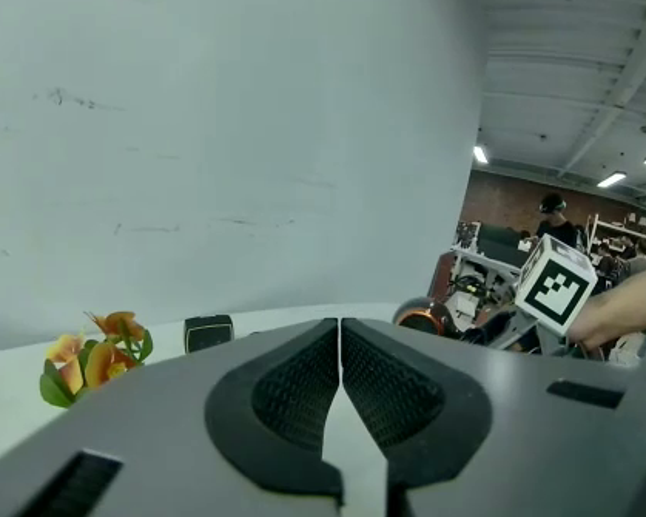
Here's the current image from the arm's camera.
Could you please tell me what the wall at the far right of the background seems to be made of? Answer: It seems to be made of brick.
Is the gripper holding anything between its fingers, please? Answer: No, it isn't.
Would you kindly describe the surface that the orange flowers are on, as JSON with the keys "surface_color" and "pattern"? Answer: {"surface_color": "white", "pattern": "plain"}
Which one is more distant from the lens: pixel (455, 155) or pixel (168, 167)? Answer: pixel (455, 155)
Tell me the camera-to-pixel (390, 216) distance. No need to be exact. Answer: about 0.73 m
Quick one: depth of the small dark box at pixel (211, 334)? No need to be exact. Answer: about 0.29 m
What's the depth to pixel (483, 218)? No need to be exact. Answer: about 4.51 m
